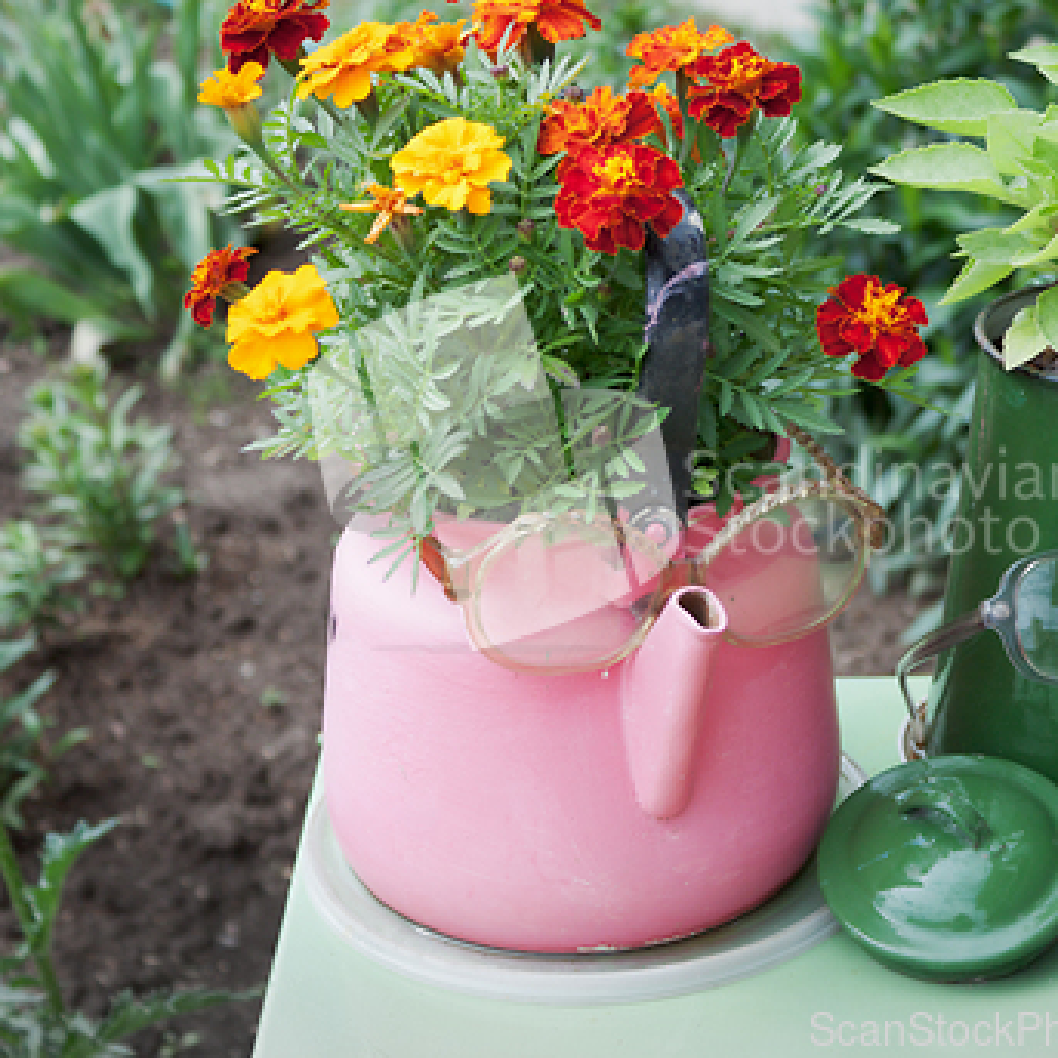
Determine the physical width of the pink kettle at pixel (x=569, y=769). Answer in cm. around 18.6 cm
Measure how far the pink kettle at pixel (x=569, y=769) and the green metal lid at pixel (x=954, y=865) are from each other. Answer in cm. around 15.1 cm
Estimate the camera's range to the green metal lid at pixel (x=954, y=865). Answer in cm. around 84.1 cm
